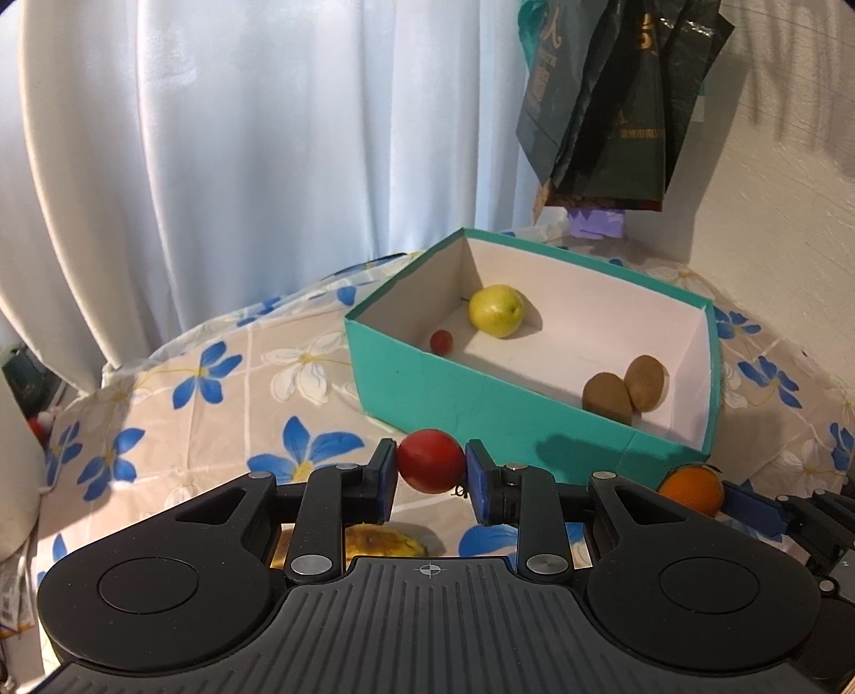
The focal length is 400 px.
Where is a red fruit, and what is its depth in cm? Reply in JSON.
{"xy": [430, 460], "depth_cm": 13.6}
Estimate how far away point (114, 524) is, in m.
0.275
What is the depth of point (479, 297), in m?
0.439
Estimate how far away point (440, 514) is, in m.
0.302
